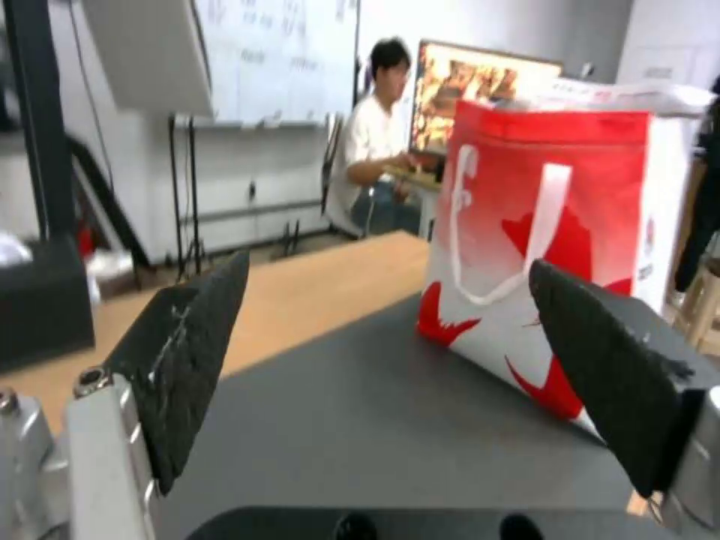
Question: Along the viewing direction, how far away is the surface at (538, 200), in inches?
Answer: 14.9 inches, roughly.

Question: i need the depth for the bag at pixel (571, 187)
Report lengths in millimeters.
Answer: It's 370 millimeters away.

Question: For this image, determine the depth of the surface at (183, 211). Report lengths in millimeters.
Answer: Maybe 2806 millimeters.

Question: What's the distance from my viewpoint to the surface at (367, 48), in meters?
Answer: That's 3.337 meters.

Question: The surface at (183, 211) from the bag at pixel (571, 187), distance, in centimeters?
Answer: My estimate is 292.2 centimeters.

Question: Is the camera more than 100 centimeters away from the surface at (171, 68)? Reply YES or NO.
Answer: YES

